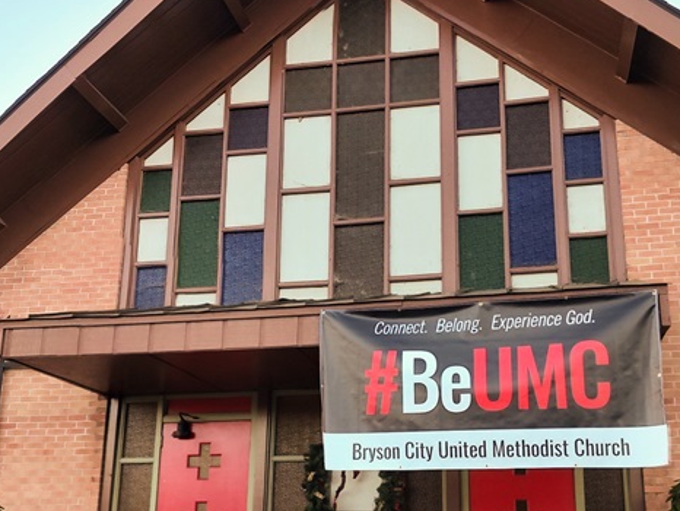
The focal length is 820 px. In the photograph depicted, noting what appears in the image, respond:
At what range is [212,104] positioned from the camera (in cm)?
916

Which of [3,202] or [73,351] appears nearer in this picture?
[73,351]

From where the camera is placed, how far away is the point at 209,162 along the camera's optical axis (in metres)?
8.88

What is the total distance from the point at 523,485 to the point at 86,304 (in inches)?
184

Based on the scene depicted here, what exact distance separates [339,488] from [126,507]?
7.05 ft

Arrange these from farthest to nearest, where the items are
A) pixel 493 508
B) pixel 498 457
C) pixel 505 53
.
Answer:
pixel 505 53, pixel 493 508, pixel 498 457

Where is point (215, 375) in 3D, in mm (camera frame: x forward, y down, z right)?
(7551, 1112, -1148)

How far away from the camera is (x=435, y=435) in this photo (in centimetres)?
620

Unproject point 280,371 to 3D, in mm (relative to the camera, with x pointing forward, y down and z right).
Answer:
(7422, 1054, -535)

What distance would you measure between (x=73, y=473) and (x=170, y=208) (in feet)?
9.39

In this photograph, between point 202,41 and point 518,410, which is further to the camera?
point 202,41

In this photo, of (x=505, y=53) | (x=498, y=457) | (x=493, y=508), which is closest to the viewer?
(x=498, y=457)

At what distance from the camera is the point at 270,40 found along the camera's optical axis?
9.26 m

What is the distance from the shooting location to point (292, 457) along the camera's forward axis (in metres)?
7.78

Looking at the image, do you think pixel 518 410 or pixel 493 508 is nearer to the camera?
pixel 518 410

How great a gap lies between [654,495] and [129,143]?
6.31 metres

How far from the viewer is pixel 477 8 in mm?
8789

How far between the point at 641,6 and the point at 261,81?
3.94 m

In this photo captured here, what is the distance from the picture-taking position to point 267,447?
783 centimetres

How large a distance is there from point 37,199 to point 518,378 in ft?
18.5

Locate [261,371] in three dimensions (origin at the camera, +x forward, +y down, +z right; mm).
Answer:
(7410, 1052, -705)

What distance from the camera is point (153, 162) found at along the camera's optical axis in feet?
29.5

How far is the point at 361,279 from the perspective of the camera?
804cm
